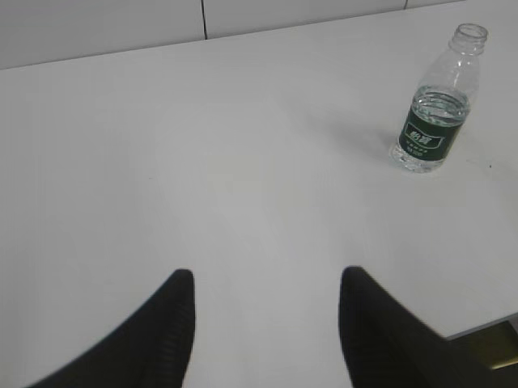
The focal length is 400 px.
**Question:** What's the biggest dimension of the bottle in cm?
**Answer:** 15.6

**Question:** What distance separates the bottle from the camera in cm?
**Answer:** 38.9

